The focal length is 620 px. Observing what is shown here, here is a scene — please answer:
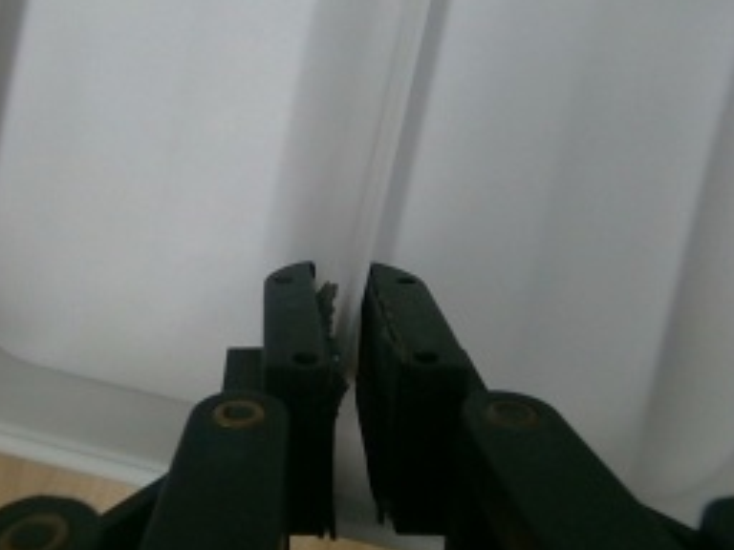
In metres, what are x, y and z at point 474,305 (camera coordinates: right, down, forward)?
(0.029, 0.008, 0.177)

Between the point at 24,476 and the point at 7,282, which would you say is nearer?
the point at 7,282

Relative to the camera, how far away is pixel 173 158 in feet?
0.555

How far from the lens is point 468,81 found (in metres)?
0.176

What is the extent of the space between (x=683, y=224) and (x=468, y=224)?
5.9cm

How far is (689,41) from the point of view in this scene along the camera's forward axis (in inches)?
7.21

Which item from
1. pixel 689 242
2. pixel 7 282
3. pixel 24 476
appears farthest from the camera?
pixel 24 476

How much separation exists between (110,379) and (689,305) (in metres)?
0.160

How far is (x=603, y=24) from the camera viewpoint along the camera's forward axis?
180 millimetres

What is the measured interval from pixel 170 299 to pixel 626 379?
0.416 feet

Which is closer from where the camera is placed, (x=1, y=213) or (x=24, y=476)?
(x=1, y=213)

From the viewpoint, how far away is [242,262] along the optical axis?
6.79 inches

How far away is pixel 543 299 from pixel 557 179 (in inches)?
1.31

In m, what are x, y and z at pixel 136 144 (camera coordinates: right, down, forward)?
(-0.065, -0.037, 0.168)

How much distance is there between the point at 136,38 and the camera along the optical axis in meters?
0.166

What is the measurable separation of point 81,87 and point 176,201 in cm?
4.2

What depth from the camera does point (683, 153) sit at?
185mm

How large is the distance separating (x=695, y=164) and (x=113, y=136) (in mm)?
161

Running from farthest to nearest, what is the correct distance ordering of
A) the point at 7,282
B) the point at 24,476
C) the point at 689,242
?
the point at 24,476, the point at 689,242, the point at 7,282

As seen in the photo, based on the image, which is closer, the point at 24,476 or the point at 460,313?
the point at 460,313

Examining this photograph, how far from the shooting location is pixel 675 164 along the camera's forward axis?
184 mm

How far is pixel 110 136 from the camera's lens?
167mm

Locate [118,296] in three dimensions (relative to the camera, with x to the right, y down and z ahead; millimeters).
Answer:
(-69, 6, 166)
